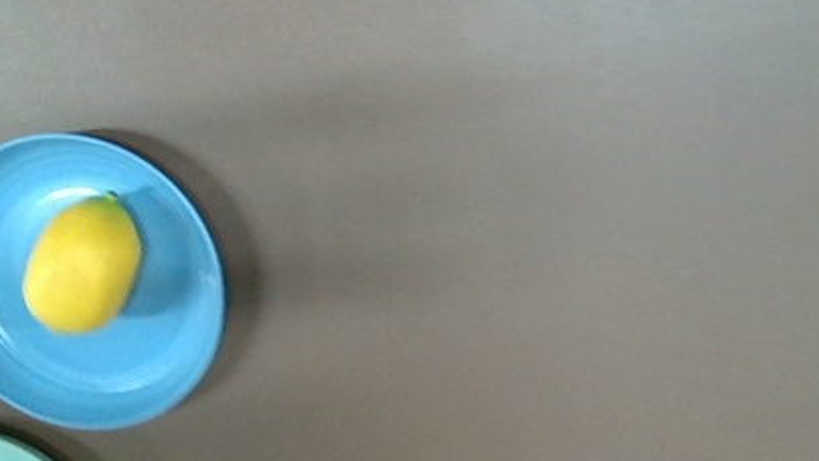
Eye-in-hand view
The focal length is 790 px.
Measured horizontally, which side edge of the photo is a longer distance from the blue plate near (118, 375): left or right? right
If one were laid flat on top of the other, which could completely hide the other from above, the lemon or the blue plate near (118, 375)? the blue plate
